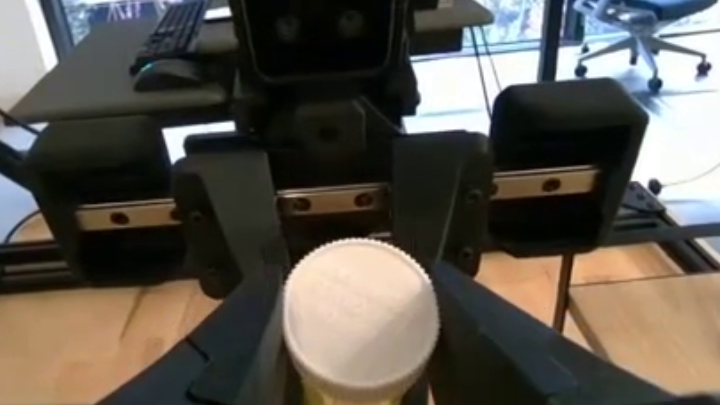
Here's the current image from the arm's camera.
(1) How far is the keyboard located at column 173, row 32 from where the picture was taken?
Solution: 1.043 m
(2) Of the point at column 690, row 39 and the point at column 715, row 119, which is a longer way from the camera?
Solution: the point at column 690, row 39
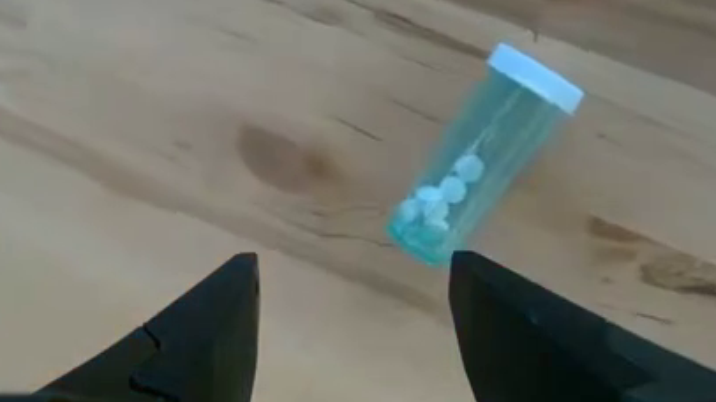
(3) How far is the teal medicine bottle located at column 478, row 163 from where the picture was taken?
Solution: 0.181 m
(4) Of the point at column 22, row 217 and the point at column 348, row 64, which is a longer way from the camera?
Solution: the point at column 22, row 217
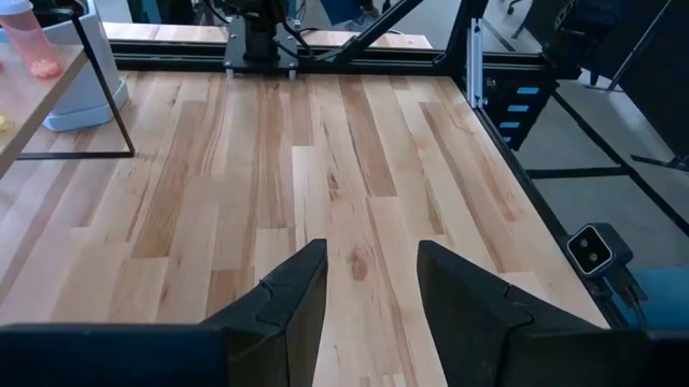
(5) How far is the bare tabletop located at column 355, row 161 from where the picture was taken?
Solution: 0.487 m
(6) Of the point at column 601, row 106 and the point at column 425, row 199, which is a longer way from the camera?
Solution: the point at column 601, row 106
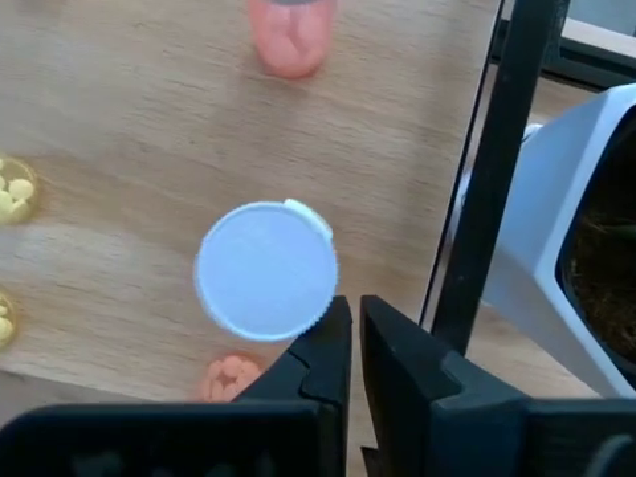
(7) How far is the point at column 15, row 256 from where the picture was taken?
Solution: 0.137 m
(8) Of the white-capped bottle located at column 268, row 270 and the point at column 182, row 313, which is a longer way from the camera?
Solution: the point at column 182, row 313
